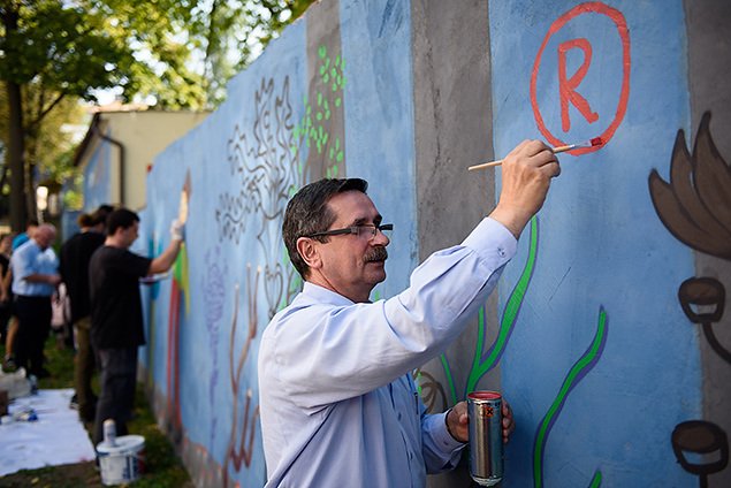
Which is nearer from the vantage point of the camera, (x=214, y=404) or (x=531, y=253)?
(x=531, y=253)

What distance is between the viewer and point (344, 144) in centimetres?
300

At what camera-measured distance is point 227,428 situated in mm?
4535

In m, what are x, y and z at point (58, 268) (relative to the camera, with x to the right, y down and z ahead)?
(-4.15, 0.33, 9.34)

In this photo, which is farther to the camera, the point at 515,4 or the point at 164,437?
the point at 164,437

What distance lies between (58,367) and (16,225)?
8.15m

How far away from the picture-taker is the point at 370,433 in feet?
6.08

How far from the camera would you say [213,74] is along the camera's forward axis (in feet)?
57.0

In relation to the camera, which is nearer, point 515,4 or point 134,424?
point 515,4

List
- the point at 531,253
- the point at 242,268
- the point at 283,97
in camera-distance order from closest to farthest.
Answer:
the point at 531,253 → the point at 283,97 → the point at 242,268

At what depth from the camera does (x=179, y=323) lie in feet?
20.9

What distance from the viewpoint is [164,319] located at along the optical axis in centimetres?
716

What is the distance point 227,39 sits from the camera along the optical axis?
42.8ft

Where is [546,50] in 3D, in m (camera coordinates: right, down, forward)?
(0.47, -0.51, 1.82)

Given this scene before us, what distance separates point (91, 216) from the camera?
7.50 meters

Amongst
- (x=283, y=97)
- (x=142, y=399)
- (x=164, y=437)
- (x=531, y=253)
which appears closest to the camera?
(x=531, y=253)

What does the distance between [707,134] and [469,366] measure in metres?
1.05

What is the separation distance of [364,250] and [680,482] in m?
0.94

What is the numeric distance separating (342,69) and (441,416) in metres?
1.59

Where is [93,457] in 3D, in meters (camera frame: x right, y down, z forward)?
(-2.45, 1.93, 6.25)

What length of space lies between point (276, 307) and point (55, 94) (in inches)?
1067

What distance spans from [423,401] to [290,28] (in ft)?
6.96

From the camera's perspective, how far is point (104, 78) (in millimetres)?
16812
